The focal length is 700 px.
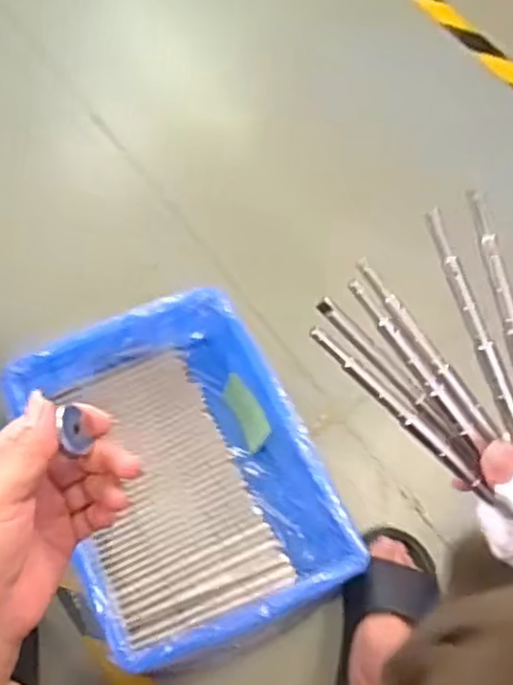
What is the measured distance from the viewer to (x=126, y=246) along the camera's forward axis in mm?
1111

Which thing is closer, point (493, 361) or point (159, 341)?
point (493, 361)

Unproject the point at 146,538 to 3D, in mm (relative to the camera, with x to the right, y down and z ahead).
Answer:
(-135, 242, 829)

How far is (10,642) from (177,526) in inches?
21.05

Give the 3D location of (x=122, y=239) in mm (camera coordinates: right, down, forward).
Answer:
(-212, -155, 1114)

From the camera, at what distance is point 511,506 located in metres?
0.355

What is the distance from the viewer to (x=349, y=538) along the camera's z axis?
780 millimetres

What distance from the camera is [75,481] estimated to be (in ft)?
1.251

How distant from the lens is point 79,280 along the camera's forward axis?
1098 mm

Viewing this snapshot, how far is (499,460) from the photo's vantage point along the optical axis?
1.166ft

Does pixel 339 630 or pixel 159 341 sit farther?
pixel 159 341

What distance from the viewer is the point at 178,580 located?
80.4cm

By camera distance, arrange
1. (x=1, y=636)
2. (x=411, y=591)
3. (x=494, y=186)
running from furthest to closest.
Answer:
(x=494, y=186), (x=411, y=591), (x=1, y=636)

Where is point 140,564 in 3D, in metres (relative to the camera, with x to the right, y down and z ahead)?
(-0.141, 0.269, 0.809)

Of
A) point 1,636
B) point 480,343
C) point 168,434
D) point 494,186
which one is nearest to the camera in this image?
point 1,636

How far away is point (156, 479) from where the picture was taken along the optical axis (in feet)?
2.868

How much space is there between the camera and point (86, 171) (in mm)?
1120

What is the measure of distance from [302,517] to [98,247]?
534mm

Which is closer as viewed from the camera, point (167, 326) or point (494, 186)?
point (167, 326)

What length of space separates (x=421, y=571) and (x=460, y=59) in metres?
0.877

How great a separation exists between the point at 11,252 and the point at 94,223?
0.135 metres

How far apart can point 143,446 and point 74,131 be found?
1.724 ft

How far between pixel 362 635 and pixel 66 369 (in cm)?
47.4
